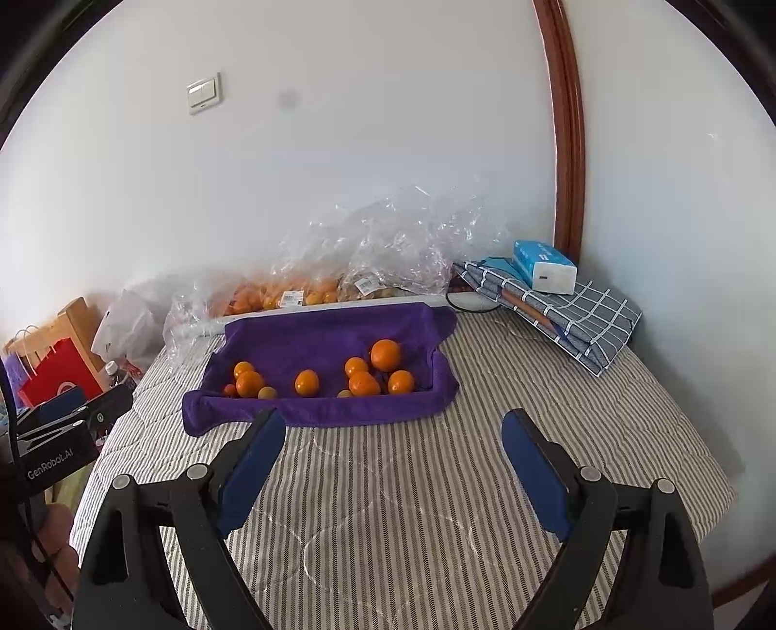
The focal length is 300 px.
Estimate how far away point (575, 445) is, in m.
0.272
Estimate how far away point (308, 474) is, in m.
0.285
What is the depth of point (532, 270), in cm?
47.6
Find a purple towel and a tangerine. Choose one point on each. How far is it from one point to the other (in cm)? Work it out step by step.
Purple towel: at (281, 346), depth ~ 47.6 cm
Tangerine: at (386, 353), depth ~ 38.3 cm
Difference in the image plane ~ 17.9 cm
Depth difference = 47.6 - 38.3 = 9.3 cm
Total distance = sqrt(difference in the image plane**2 + depth difference**2) = sqrt(17.9**2 + 9.3**2) = 20.2 cm
